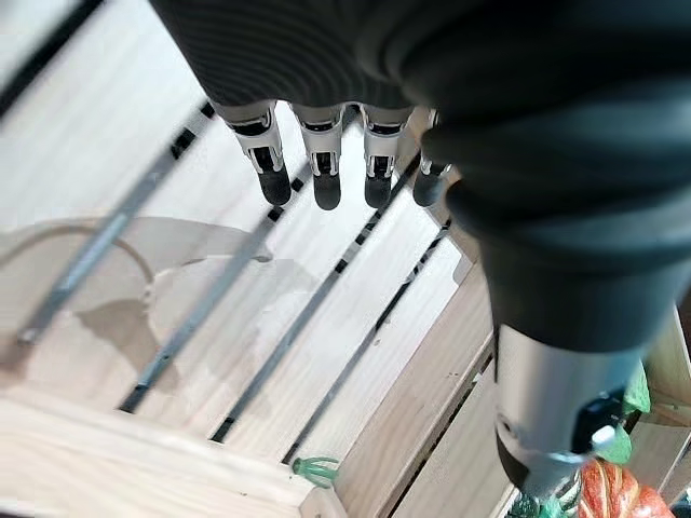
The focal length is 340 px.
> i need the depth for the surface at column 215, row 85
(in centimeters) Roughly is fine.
8cm.
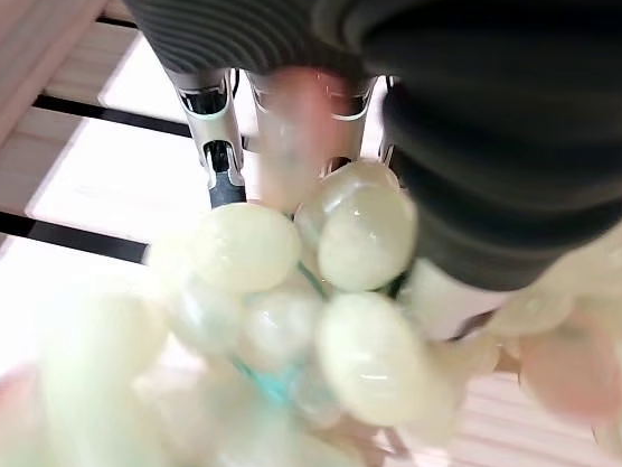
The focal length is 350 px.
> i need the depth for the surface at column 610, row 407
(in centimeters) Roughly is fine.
11cm.
